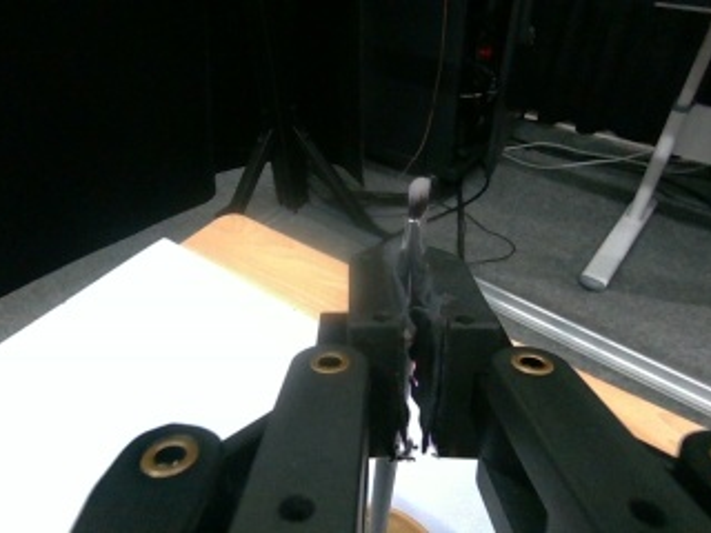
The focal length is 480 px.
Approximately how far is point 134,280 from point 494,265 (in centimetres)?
112.0

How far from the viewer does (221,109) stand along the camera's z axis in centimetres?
138.2

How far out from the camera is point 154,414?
1.263 ft

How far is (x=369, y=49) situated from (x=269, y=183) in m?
0.59

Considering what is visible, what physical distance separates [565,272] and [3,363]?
133.1 cm

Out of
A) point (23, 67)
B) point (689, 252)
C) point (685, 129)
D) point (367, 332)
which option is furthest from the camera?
point (689, 252)

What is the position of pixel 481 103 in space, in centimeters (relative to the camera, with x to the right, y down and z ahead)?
(41.9, -54.6, 161.1)

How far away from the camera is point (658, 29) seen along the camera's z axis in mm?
1616

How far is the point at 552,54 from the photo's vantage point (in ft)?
6.12

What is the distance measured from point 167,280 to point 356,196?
1.17 m

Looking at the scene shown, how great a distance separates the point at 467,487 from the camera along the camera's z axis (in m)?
0.33

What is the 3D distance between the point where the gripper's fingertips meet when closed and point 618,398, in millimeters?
374

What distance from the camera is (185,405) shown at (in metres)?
0.39

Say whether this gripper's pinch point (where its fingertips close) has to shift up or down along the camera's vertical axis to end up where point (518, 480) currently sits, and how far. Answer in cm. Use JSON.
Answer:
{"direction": "down", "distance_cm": 2.3}

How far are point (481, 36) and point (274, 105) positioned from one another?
66.4 centimetres

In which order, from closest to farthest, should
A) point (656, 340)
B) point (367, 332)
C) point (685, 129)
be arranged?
point (367, 332) → point (656, 340) → point (685, 129)

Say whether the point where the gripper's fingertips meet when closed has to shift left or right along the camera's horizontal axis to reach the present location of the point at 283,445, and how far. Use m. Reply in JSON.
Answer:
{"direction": "left", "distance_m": 0.017}

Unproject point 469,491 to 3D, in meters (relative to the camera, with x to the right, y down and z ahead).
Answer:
(0.079, 0.155, 0.331)

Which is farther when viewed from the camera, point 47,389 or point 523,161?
point 523,161

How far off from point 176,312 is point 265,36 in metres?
1.03

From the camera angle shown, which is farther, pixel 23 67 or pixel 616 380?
pixel 616 380

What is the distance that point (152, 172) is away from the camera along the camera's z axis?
1.23m

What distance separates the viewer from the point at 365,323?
8.1 cm

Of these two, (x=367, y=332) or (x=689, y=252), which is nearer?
(x=367, y=332)

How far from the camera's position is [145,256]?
53.2 centimetres

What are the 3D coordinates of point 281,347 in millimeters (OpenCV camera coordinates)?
(-67, 72, 431)

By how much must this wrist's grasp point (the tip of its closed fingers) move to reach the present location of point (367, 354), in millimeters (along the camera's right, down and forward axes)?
(-7, 6, -32)
